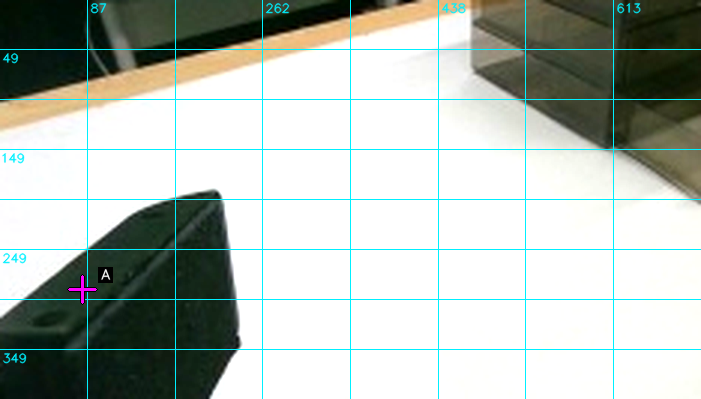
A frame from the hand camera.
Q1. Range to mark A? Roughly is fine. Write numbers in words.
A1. Seventy-six millimetres

